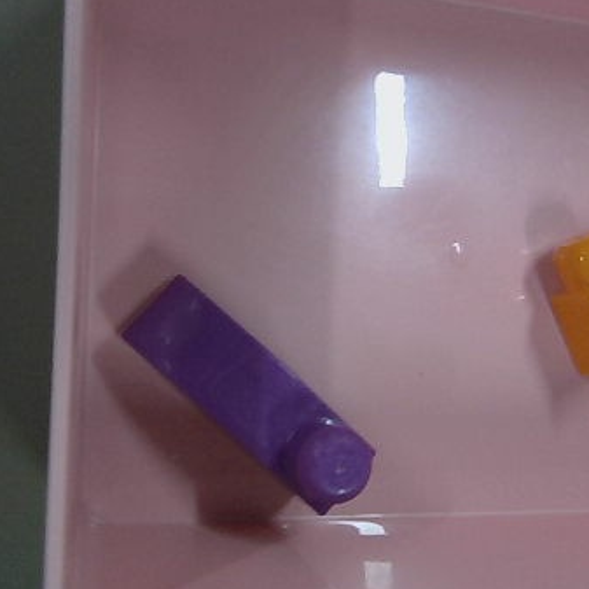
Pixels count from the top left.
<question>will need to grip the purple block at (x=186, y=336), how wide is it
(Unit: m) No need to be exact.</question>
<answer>It's about 0.03 meters across.</answer>
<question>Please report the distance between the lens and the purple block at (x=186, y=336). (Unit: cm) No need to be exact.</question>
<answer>Depth: 29 centimeters.</answer>
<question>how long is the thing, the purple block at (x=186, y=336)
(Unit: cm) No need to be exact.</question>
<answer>Looks like 10 centimeters.</answer>
